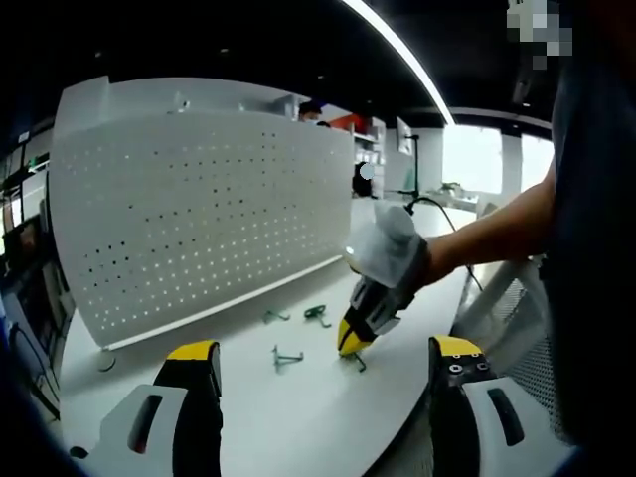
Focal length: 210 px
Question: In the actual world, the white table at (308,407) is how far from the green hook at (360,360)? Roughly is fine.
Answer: About 104 millimeters

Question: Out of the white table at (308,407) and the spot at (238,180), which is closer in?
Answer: The white table at (308,407)

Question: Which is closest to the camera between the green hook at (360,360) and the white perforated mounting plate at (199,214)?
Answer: The green hook

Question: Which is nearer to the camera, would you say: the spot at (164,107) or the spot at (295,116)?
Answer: The spot at (164,107)

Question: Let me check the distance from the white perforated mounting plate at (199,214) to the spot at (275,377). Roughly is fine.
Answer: About 282 millimeters

